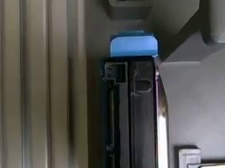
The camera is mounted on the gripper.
Q: Kindly provide the distance between the fixture at x=220, y=106 and the disk at x=133, y=130.
a) 165 millimeters
b) 240 millimeters
c) 114 millimeters
d) 349 millimeters
A: a)
Q: At what distance from the camera does the spot at x=110, y=163 appear?
a) 259 millimeters
b) 124 millimeters
c) 60 millimeters
d) 539 millimeters
A: b)
Q: Tell me the distance from the viewpoint to the fixture at x=220, y=106.
a) 273 millimeters
b) 70 millimeters
c) 139 millimeters
A: a)
Q: Hey, which is nearer the camera, the disk at x=133, y=130 or the spot at x=31, y=41?
a) the disk at x=133, y=130
b) the spot at x=31, y=41
A: a)
Q: If I'm looking through this camera, how far away is the spot at x=213, y=162?
a) 158 millimeters
b) 269 millimeters
A: b)
